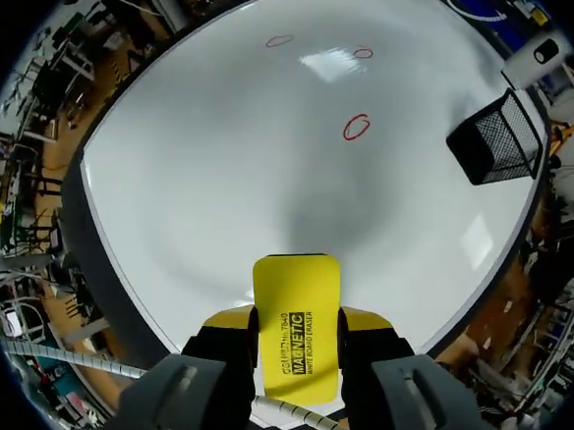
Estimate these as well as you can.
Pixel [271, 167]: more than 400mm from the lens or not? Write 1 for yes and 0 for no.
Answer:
0
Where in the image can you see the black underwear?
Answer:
Not found
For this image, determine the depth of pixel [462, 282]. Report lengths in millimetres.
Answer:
174mm
